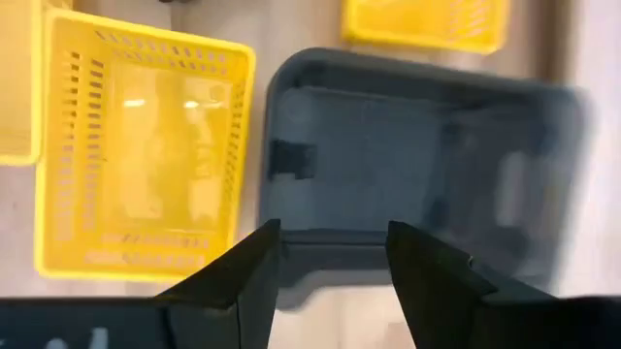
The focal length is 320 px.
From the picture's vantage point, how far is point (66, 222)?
202 mm

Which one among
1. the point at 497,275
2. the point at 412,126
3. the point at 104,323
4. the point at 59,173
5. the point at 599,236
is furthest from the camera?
the point at 599,236

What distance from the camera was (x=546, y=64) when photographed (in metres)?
0.305

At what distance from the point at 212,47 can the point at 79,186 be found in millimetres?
133

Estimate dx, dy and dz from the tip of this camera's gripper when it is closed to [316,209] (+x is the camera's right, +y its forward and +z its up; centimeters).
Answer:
(-0.4, 15.7, -1.0)

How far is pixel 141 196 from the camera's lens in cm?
24.5

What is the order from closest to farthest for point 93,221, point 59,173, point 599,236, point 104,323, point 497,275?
1. point 104,323
2. point 497,275
3. point 59,173
4. point 93,221
5. point 599,236

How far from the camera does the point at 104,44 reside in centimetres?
19.1

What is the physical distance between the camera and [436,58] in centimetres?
28.2

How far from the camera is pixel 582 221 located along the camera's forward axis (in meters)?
0.325

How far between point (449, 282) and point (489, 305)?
0.012 meters

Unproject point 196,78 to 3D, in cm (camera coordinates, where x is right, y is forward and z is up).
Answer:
(-8.6, 23.8, 7.5)

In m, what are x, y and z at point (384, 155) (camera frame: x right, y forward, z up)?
(0.065, 0.272, 0.018)

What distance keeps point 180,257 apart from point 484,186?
9.51 inches

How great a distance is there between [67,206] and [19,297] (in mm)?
103

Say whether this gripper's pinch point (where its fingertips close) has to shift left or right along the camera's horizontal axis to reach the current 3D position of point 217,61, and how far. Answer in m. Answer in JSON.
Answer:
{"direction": "left", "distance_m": 0.070}

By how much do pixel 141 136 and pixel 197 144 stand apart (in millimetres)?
41

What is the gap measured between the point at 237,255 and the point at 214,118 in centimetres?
19.3

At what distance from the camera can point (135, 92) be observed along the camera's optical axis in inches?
9.14

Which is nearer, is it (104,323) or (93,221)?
(104,323)

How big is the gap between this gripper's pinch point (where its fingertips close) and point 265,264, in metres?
0.038

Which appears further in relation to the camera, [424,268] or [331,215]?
[331,215]

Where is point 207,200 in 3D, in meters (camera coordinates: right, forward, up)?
(-0.084, 0.258, -0.020)

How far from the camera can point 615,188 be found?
331 millimetres

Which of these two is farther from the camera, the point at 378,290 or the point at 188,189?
the point at 378,290

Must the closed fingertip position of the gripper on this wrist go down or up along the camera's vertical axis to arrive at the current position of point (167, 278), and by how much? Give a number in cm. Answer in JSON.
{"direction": "down", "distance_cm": 4.8}

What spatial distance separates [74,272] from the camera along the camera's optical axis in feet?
0.627
